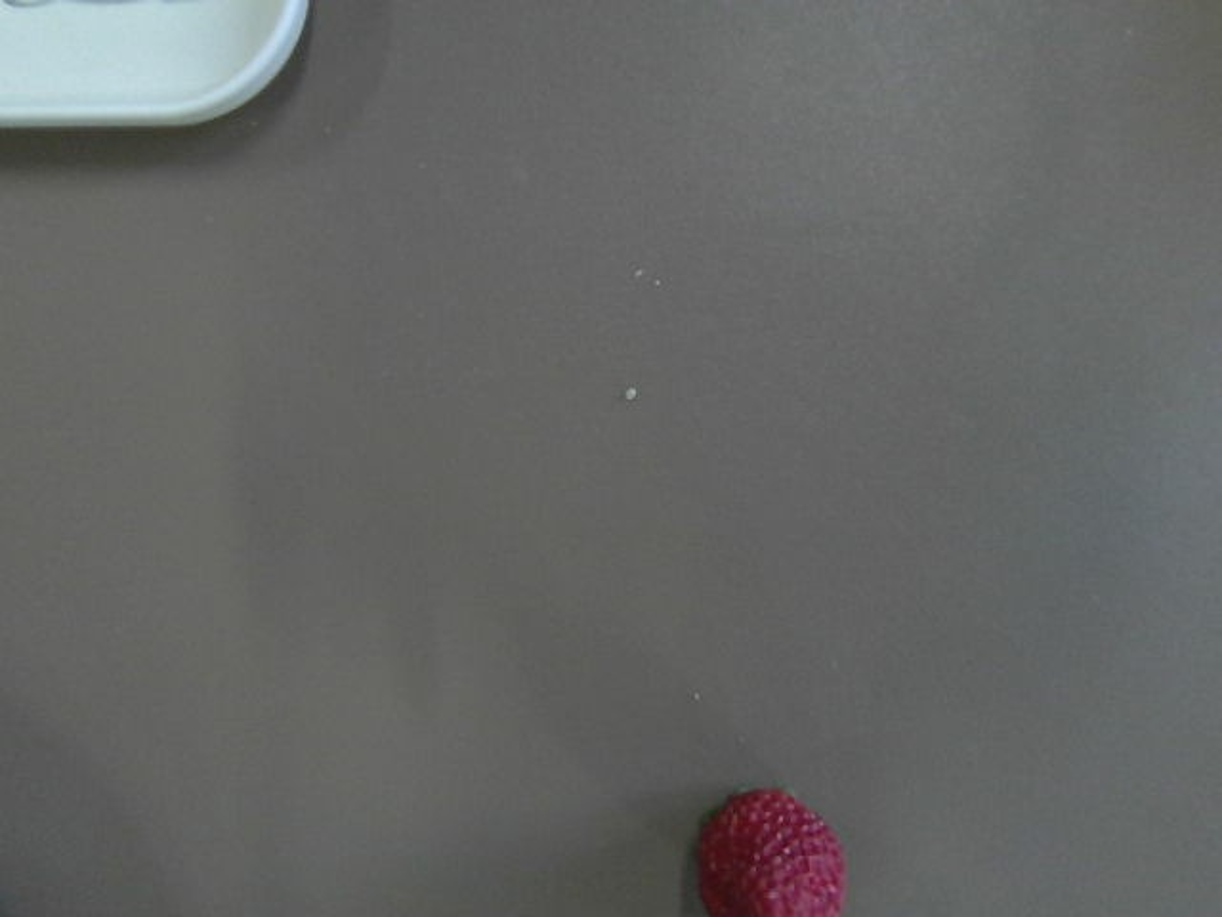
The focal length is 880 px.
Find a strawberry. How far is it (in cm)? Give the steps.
Position in the image: (770, 854)
Opposite edges: (695, 853), (842, 853)
Size in pixels = 842 - 695 = 147 px
Real size ≈ 3.2 cm
Depth = focal length · real size / size in pixels = 880 · 3.2 / 147 = 19.2 cm
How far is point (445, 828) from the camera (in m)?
0.211
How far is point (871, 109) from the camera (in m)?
0.208
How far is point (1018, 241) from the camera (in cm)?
20.3
